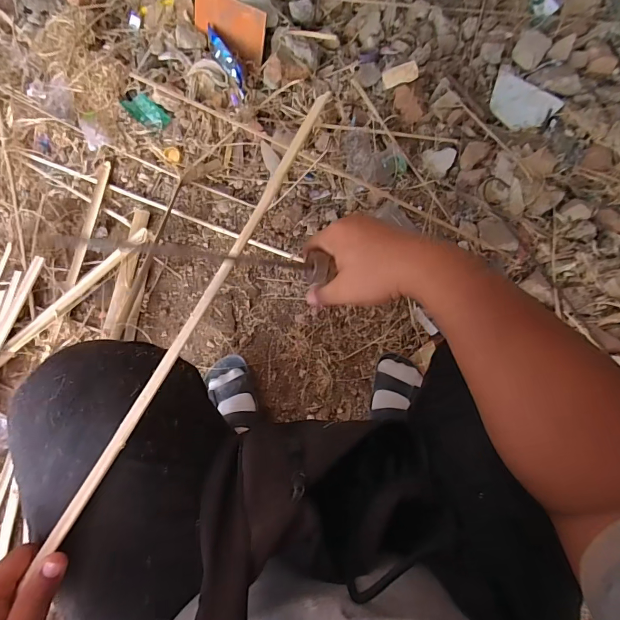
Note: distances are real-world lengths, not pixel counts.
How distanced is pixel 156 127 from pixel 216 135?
0.455 ft

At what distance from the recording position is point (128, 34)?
95.3 centimetres

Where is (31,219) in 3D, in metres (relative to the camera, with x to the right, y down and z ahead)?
(-0.630, -0.205, 0.867)

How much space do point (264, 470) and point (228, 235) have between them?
0.64m

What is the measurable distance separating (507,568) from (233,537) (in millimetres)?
222

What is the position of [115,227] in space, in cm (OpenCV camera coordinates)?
(-45.3, -19.1, 89.0)

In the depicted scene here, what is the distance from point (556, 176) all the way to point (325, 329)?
61.7 cm

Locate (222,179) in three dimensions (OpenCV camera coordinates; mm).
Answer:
(-203, -300, 885)

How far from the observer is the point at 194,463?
1.187ft

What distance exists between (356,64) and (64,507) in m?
1.01

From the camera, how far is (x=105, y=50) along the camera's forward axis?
923mm

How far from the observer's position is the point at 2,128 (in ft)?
2.93

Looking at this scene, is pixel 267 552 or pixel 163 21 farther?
pixel 163 21

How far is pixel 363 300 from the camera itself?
1.092 ft

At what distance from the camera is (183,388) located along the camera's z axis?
38.9 centimetres

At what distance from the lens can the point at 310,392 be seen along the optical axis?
30.31 inches

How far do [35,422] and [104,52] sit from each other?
964 millimetres

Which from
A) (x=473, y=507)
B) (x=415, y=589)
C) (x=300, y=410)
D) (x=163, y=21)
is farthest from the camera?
(x=163, y=21)

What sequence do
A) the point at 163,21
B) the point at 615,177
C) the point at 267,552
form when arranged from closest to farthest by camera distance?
the point at 267,552 → the point at 615,177 → the point at 163,21

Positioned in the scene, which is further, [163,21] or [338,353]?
[163,21]

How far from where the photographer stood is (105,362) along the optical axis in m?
0.36

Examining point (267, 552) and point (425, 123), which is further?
point (425, 123)

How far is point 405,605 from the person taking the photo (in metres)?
0.28
